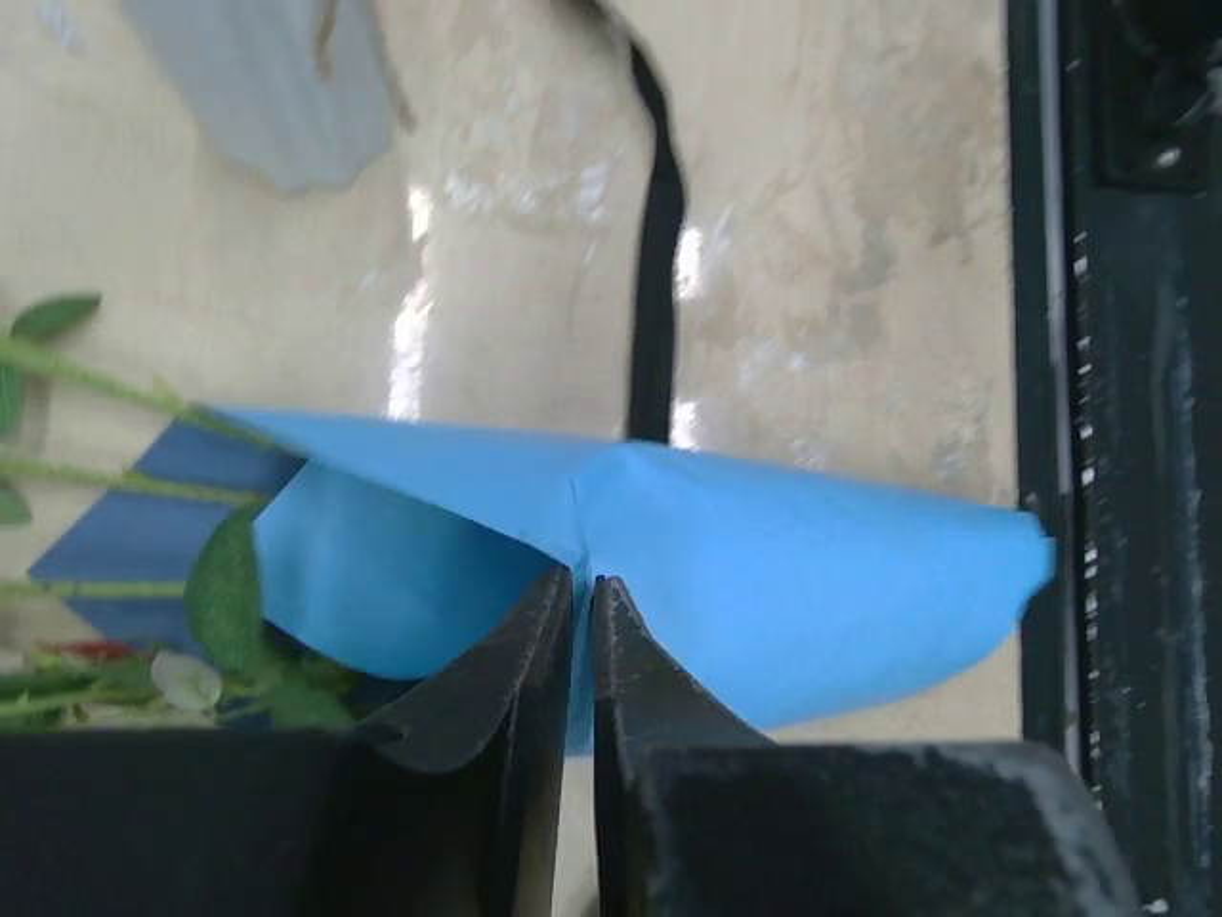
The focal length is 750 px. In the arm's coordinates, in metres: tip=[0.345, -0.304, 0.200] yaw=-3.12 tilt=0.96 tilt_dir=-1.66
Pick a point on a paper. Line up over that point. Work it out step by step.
Paper: at (808, 593)
Going straight down, the gripper lands at: (534, 563)
Offset right in the picture ≈ 0.089 m
Offset up in the picture ≈ -0.008 m
Picture right, in the arm's axes = (cos(yaw), sin(yaw)) = (cos(-3.12), sin(-3.12)) = (-1.000, -0.022)
Picture up, in the arm's axes = (-sin(yaw), cos(yaw)) = (0.022, -1.000)
Move = offset right * picture right + offset up * picture up = 0.089 * (-1.000, -0.022) + (-0.008) * (0.022, -1.000) = (-0.089, 0.006) m
Goal = tip + move = (0.345, -0.304) + (-0.089, 0.006) = (0.256, -0.298) m
Distance to move = sqrt((-0.089)^2 + 0.006^2) = 0.089 m
Lined up to begin with (within 0.02 m)? 0.089 >= 0.02, so no
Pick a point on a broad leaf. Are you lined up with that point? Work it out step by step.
Broad leaf: at (52, 316)
Going straight down, the gripper lands at: (534, 563)
Offset right in the picture ≈ -0.193 m
Offset up in the picture ≈ 0.097 m
Picture right, in the arm's axes = (cos(yaw), sin(yaw)) = (cos(-3.12), sin(-3.12)) = (-1.000, -0.022)
Picture up, in the arm's axes = (-sin(yaw), cos(yaw)) = (0.022, -1.000)
Move = offset right * picture right + offset up * picture up = -0.193 * (-1.000, -0.022) + 0.097 * (0.022, -1.000) = (0.195, -0.093) m
Goal = tip + move = (0.345, -0.304) + (0.195, -0.093) = (0.540, -0.397) m
Distance to move = sqrt(0.195^2 + (-0.093)^2) = 0.216 m
Lined up (within 0.02 m)? 0.216 >= 0.02, so no
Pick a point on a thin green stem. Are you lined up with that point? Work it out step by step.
Thin green stem: at (14, 467)
Going straight down, the gripper lands at: (534, 563)
Offset right in the picture ≈ -0.201 m
Offset up in the picture ≈ 0.036 m
Picture right, in the arm's axes = (cos(yaw), sin(yaw)) = (cos(-3.12), sin(-3.12)) = (-1.000, -0.022)
Picture up, in the arm's axes = (-sin(yaw), cos(yaw)) = (0.022, -1.000)
Move = offset right * picture right + offset up * picture up = -0.201 * (-1.000, -0.022) + 0.036 * (0.022, -1.000) = (0.202, -0.032) m
Goal = tip + move = (0.345, -0.304) + (0.202, -0.032) = (0.547, -0.336) m
Distance to move = sqrt(0.202^2 + (-0.032)^2) = 0.205 m
Lined up (within 0.02 m)? 0.205 >= 0.02, so no
